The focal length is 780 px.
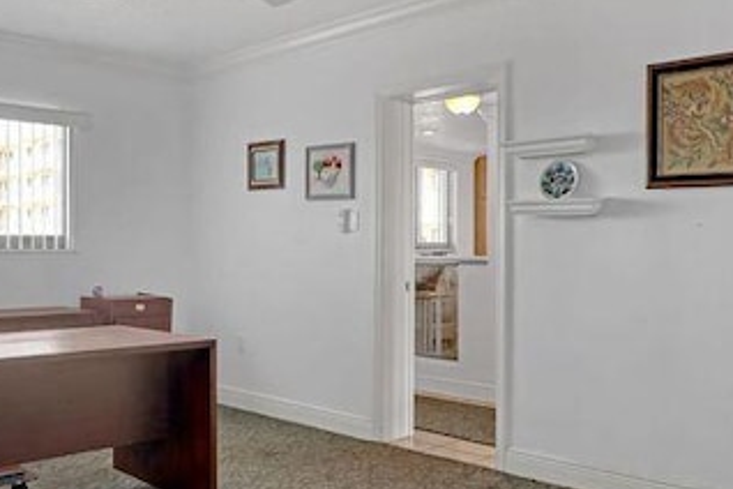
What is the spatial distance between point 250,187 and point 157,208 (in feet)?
2.75

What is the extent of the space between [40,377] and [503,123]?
2506 mm

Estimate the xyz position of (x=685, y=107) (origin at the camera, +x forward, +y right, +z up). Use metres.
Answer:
(3.40, 1.38, 0.59)

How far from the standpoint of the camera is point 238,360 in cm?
558

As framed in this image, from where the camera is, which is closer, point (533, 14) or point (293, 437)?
point (533, 14)

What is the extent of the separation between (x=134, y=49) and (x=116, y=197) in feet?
3.49

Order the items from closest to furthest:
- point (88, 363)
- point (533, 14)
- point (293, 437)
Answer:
1. point (88, 363)
2. point (533, 14)
3. point (293, 437)

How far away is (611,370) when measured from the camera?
11.9 ft

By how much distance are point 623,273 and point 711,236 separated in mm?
421

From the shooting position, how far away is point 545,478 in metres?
3.85

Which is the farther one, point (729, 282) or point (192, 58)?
point (192, 58)

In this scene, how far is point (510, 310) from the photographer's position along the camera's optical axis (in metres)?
3.99

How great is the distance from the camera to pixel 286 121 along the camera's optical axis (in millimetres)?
5246

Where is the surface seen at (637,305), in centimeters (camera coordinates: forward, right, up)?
(357, 123, -28)

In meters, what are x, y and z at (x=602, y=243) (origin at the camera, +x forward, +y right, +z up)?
(3.68, 1.11, 0.01)

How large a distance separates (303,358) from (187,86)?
2.37 meters

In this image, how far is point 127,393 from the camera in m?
3.44

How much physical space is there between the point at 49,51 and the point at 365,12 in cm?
226

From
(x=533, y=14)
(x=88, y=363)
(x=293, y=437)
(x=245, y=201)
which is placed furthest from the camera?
(x=245, y=201)

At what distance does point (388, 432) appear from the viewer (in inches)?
184

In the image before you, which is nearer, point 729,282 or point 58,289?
point 729,282

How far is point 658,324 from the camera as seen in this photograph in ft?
11.5

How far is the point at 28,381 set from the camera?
3.10m
